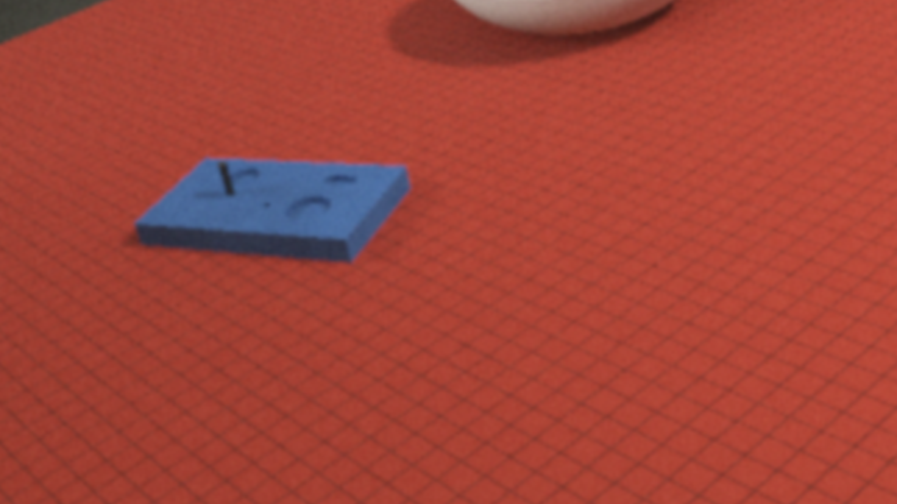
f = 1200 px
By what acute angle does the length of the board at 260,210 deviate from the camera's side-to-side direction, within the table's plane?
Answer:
Roughly 22 deg.
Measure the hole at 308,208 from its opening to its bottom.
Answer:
Roughly 0.4cm.
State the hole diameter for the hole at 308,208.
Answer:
Roughly 2.5cm.
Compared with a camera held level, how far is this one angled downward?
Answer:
Roughly 31 deg.
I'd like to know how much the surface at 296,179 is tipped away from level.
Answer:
Roughly 0 deg.
